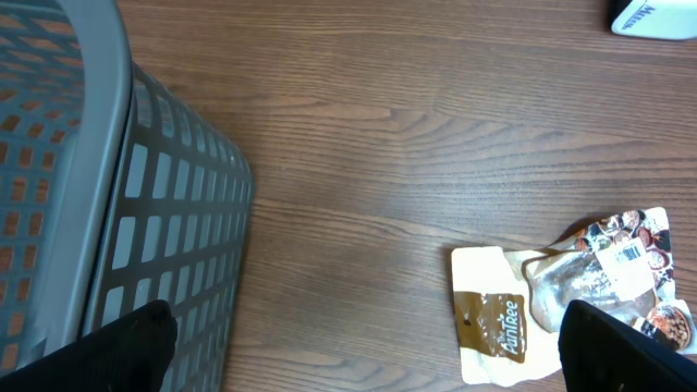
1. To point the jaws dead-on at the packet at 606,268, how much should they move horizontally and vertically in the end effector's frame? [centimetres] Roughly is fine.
Right: 24 centimetres, down: 14 centimetres
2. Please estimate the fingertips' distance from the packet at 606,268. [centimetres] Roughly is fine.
Around 34 centimetres
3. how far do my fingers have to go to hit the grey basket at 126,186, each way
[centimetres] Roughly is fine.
Left: 10 centimetres, up: 0 centimetres, forward: 8 centimetres
